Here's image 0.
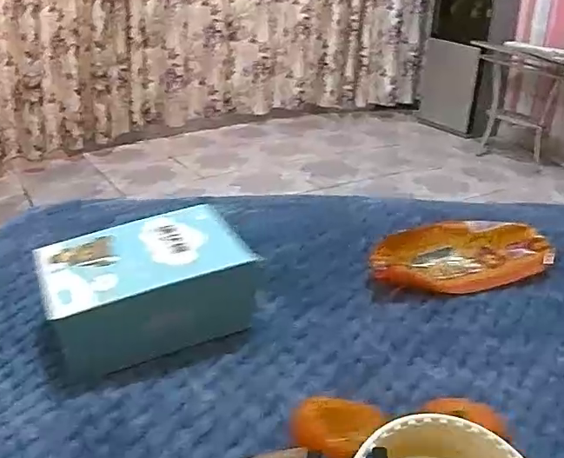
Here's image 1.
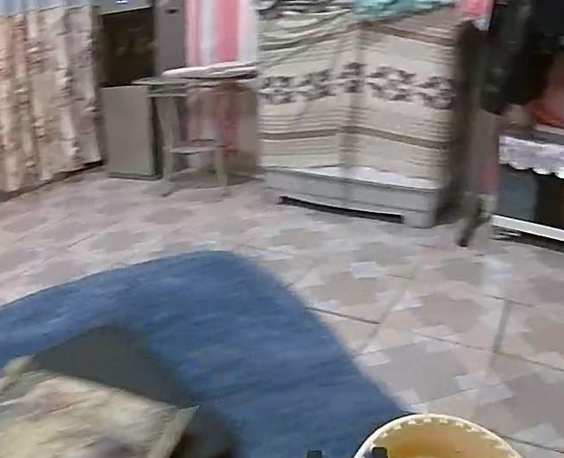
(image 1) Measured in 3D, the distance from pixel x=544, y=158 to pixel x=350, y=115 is 73.4 cm.
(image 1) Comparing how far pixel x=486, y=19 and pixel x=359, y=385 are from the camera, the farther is pixel x=486, y=19.
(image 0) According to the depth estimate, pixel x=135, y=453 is 21.4 cm from the camera.
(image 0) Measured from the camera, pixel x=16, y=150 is 207.0 cm away.
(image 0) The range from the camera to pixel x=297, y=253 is 36.8 cm.
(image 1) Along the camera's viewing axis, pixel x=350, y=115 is 199.8 cm out.
